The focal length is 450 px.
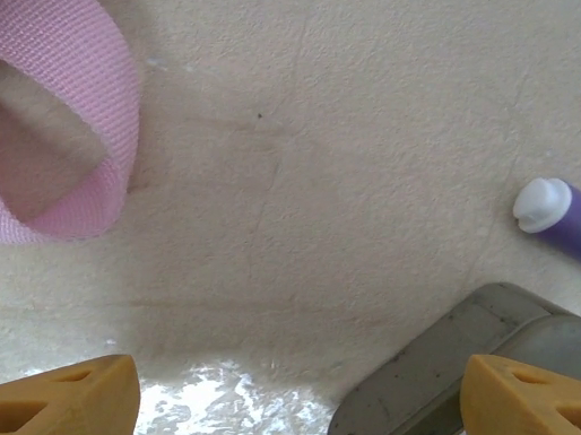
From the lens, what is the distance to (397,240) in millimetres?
117

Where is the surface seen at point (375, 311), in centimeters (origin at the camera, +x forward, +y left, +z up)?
(11.9, -2.3, -2.5)

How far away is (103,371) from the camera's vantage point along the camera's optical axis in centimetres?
8.3

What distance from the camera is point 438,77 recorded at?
11.3 centimetres

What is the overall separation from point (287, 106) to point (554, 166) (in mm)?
73

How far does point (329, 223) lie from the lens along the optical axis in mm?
116

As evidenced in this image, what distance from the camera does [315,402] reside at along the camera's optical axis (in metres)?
0.121

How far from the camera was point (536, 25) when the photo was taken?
112mm

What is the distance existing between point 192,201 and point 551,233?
9.0cm

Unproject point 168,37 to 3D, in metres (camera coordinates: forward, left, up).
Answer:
(0.109, 0.030, 0.044)

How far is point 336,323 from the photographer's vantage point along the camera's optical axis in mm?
119

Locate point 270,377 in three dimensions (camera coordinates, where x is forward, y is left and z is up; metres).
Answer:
(0.120, 0.005, -0.043)

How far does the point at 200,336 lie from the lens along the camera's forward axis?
4.63 inches

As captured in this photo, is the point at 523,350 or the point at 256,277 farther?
the point at 256,277

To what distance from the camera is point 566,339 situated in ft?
0.312

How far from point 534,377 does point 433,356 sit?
0.109 feet

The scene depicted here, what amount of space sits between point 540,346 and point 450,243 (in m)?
0.033

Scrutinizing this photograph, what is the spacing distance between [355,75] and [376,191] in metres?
0.030

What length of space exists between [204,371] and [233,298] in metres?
0.021
